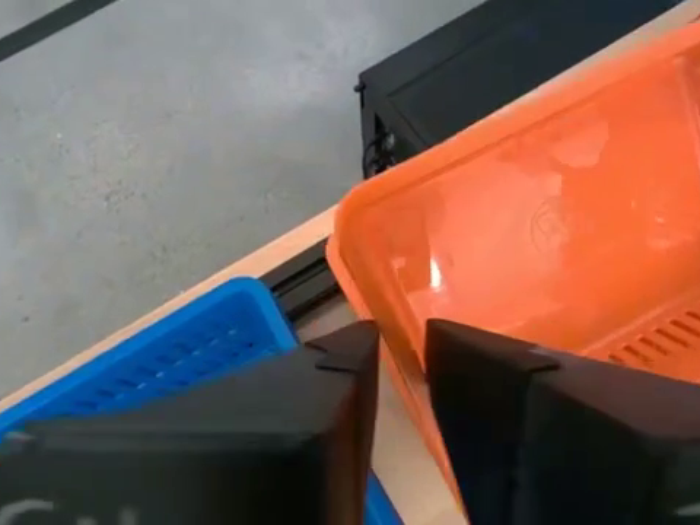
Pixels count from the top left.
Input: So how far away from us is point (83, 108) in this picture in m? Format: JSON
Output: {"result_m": 1.12}
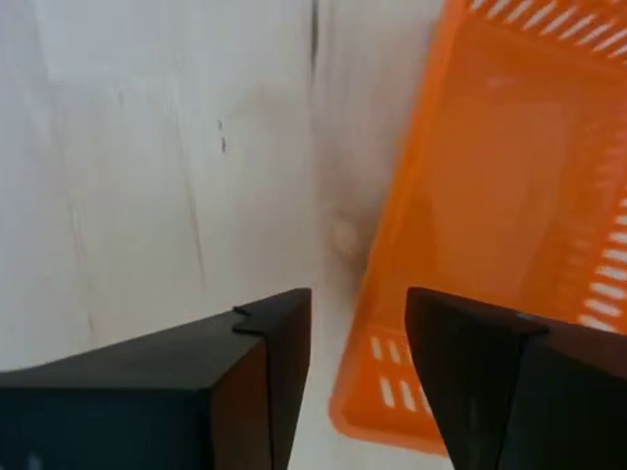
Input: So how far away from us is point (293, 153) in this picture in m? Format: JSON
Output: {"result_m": 0.16}
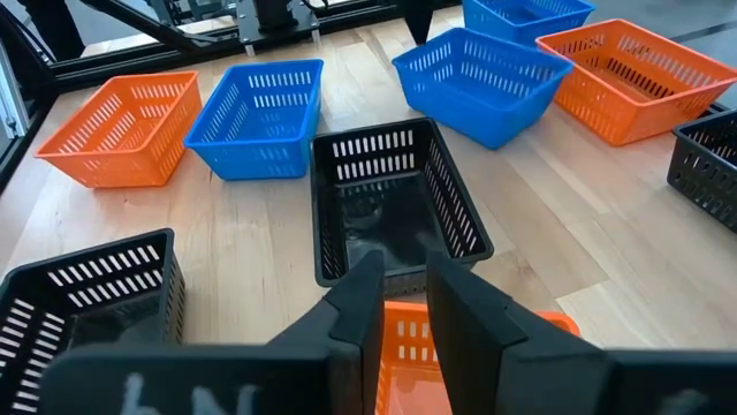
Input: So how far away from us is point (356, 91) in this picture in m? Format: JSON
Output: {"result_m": 0.49}
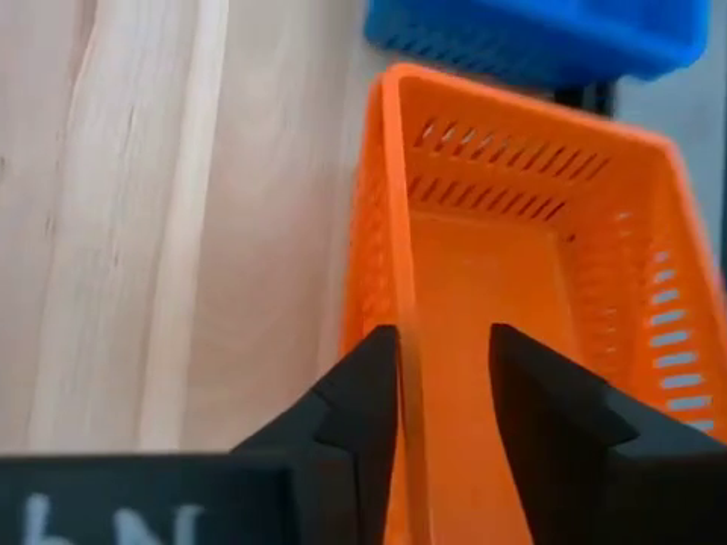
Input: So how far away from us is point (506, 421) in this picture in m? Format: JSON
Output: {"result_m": 0.09}
